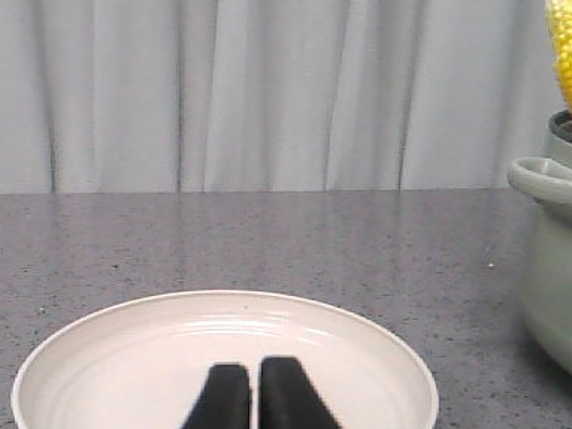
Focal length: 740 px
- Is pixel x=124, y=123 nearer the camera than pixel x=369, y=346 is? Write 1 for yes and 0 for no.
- 0
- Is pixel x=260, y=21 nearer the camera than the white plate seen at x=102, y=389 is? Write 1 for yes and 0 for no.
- 0
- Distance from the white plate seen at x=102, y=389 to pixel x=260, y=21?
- Roughly 473 mm
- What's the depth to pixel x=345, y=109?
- Roughly 783 mm
